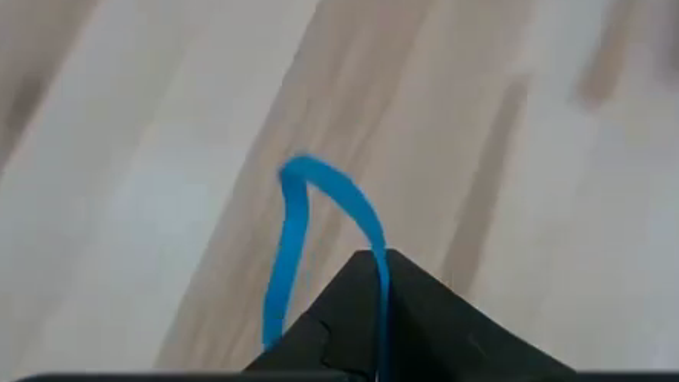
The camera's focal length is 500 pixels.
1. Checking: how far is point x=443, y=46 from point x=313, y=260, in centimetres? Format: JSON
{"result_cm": 11.6}
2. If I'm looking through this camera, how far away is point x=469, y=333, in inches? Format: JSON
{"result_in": 2.7}
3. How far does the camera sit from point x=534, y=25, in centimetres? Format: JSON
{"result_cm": 23.9}
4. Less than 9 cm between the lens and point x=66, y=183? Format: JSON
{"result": false}
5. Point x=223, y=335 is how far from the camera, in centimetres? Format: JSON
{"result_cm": 19.6}
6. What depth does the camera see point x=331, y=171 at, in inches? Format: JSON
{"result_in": 8.4}
